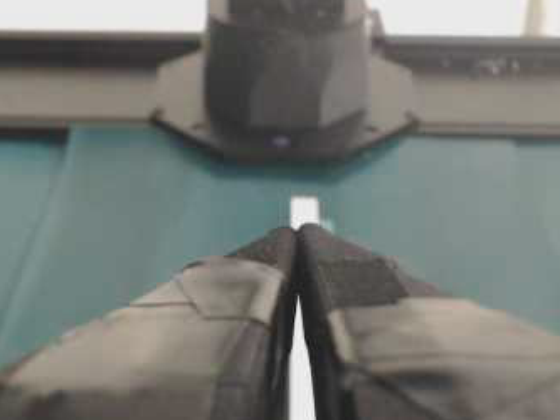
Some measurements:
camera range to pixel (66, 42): 0.84 metres
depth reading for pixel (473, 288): 0.56 metres
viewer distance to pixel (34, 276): 0.57 metres
